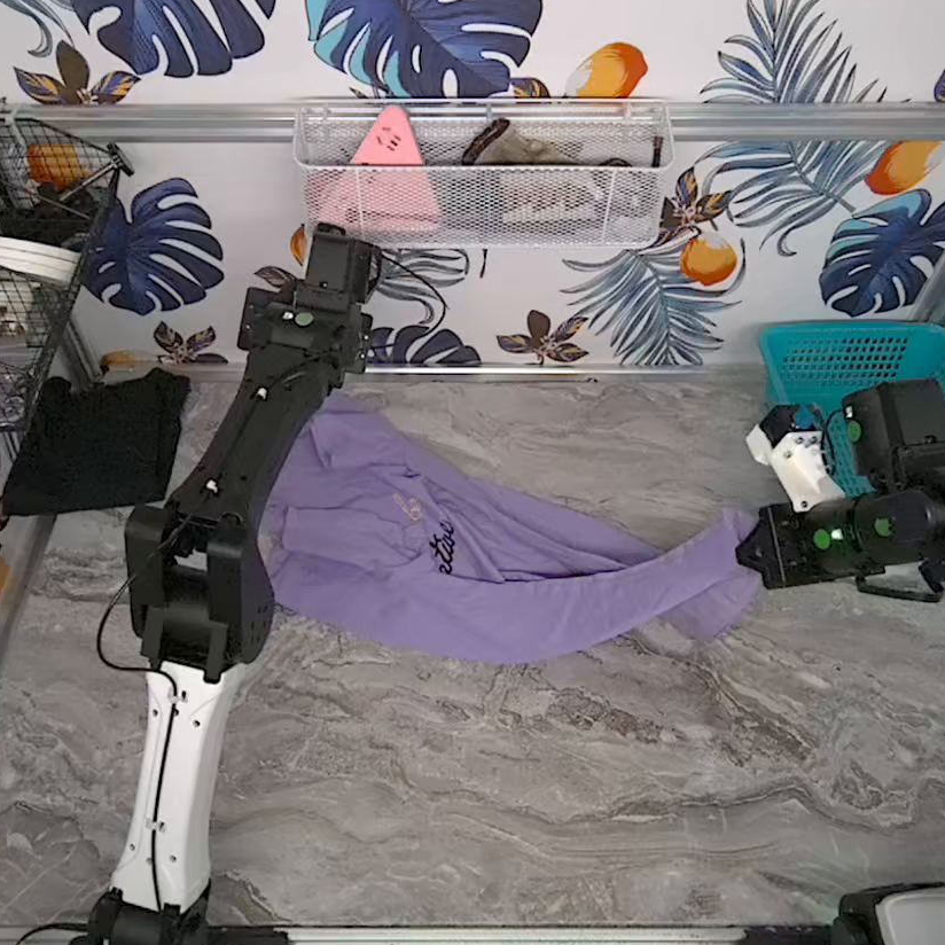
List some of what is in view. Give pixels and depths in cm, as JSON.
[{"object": "purple t-shirt", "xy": [395, 538], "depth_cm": 105.1}, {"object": "pink triangular item", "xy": [387, 185], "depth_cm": 88.3}, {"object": "aluminium frame bar", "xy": [502, 122], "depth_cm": 91.8}, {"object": "white bowl in basket", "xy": [28, 262], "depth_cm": 81.4}, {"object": "teal plastic basket", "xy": [819, 367], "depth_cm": 118.7}, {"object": "folded black t-shirt", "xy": [123, 428], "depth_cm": 113.9}]
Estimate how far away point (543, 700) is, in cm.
93.1
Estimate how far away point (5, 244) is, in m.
0.817
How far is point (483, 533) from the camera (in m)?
1.059
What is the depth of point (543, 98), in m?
0.958
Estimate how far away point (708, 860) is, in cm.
83.0
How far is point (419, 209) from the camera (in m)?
0.905
